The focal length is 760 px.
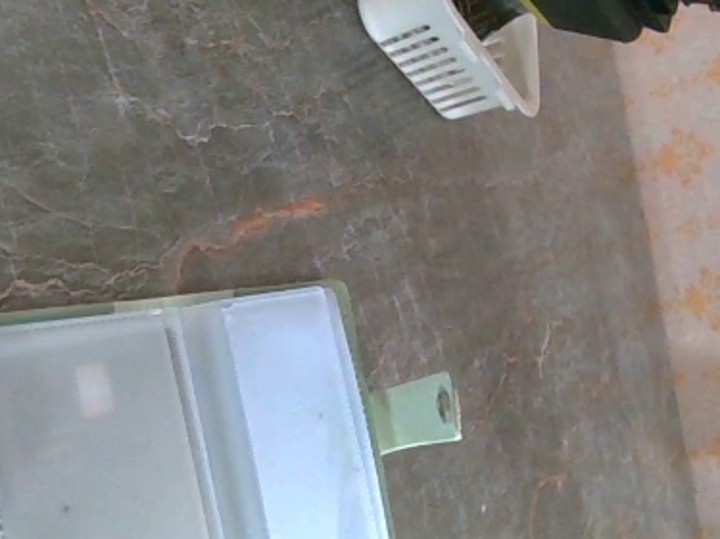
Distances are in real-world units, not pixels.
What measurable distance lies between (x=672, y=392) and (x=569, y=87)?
287 millimetres

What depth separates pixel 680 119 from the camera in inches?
30.81

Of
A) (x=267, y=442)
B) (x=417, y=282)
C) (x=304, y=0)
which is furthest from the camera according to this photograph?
(x=417, y=282)

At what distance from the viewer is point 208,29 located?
0.765ft

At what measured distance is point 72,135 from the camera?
0.585ft

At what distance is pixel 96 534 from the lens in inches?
5.76

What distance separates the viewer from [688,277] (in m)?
0.754

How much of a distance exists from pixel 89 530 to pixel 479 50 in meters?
0.243

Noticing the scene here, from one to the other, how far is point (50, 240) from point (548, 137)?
0.407m

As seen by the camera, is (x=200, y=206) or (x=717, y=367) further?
(x=717, y=367)

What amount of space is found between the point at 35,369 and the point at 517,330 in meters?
0.292

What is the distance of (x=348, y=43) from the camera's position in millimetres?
308

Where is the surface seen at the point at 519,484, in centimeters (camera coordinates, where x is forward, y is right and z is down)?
(35.9, 7.4, 10.2)

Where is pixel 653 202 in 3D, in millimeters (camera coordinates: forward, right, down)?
(783, 288, -65)

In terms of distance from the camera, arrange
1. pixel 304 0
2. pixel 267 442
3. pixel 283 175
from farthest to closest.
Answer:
1. pixel 304 0
2. pixel 283 175
3. pixel 267 442

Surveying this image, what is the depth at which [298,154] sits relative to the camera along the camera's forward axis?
0.855ft

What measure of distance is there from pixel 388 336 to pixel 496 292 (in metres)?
0.115

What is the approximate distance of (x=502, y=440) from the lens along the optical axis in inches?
13.94

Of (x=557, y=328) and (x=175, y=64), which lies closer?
(x=175, y=64)

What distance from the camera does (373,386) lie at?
269 millimetres

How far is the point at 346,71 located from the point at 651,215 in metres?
0.563

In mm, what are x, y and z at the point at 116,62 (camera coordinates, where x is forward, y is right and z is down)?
(197, -64, -55)

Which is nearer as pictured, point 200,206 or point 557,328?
point 200,206
